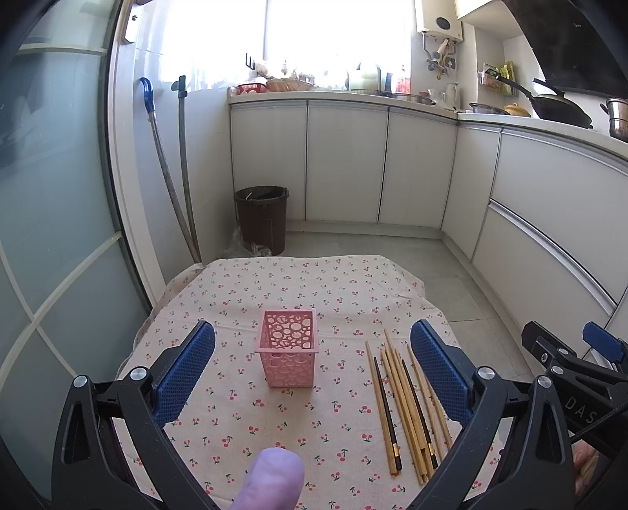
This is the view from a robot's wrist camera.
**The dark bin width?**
About 22.5 cm across.

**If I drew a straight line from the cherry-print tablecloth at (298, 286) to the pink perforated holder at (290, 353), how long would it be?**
The distance is about 26.1 cm.

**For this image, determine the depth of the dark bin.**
Around 103.2 cm.

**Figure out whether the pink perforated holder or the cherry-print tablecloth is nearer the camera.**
The nearer one is the pink perforated holder.

